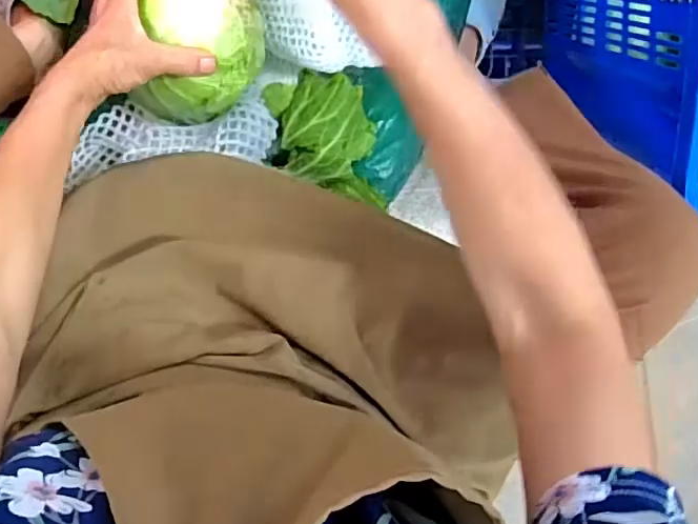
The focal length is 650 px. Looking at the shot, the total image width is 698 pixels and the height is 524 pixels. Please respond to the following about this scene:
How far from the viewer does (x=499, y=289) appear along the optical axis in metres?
0.376

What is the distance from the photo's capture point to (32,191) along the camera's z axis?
357 millimetres

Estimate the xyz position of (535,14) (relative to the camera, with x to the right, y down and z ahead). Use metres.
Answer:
(0.283, -0.321, 0.840)

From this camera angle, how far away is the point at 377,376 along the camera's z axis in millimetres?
457

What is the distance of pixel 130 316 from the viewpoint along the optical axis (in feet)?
1.374

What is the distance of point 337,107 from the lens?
633mm

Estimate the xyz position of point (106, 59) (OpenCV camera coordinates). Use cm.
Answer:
(-17.1, -14.7, 42.6)

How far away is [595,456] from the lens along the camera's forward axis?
293 mm

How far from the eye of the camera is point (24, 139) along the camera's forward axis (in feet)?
1.202

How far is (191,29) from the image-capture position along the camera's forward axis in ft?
1.555

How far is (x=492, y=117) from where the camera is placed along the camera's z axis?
365mm
